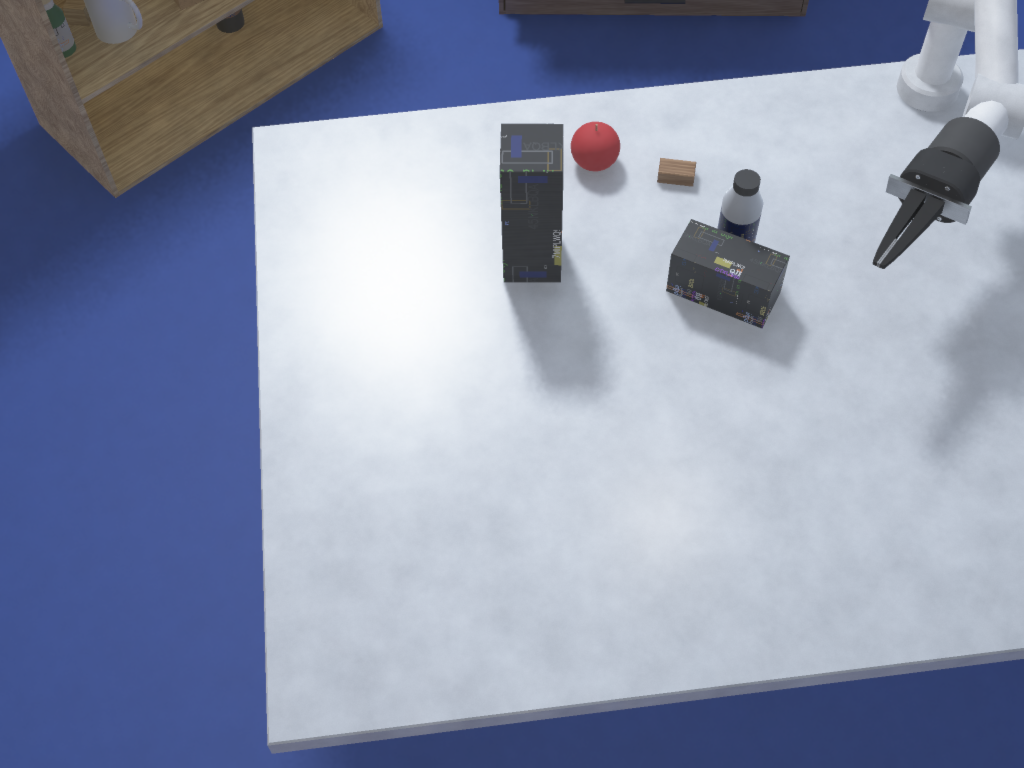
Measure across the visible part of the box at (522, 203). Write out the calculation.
Real size ~ 6.8 cm
Opposite edges: (501, 203), (562, 203)
Size in pixels = 562 - 501 = 61 px
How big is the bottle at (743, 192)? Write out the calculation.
Real size ~ 8.0 cm
Opposite edges: (735, 234), (749, 169)
Size in pixels = sqrt((749 - 735)**2 + (234 - 169)**2) = 66 px
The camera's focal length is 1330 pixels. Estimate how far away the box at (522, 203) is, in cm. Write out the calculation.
Distance = focal length * real size / size in pixels = 1330 * 6.8 / 61 = 148.3 cm
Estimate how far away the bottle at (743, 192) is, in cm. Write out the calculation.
Distance = focal length * real size / size in pixels = 1330 * 8.0 / 66 = 161.2 cm
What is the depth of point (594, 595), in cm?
137.9
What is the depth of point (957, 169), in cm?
143.6
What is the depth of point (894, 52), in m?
2.768
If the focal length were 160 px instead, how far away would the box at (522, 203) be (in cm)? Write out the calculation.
Distance = focal length * real size / size in pixels = 160 * 6.8 / 61 = 17.8 cm
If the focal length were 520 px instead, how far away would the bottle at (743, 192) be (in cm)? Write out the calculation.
Distance = focal length * real size / size in pixels = 520 * 8.0 / 66 = 63.0 cm
